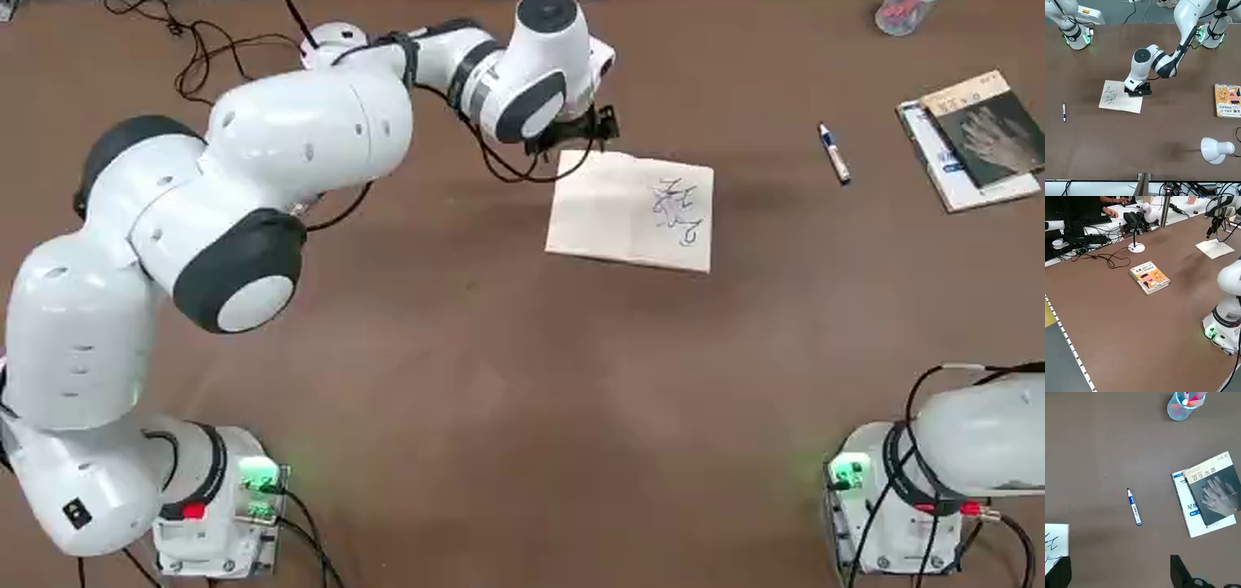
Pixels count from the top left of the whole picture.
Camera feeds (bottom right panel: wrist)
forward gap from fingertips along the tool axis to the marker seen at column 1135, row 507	425 mm
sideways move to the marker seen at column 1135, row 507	right by 19 mm
